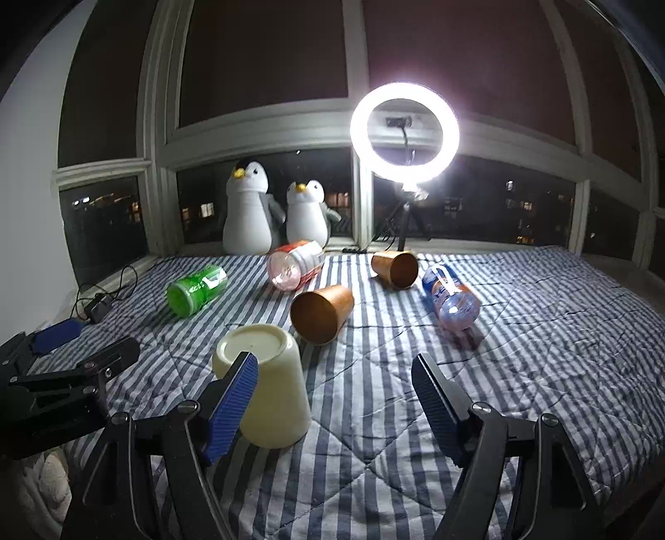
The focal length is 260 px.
> Does the brown cup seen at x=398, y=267 measure more than 40 mm in width?
a: No b: Yes
b
> Determine if the brown cup sits right or left of the green bottle in the picture.
a: left b: right
b
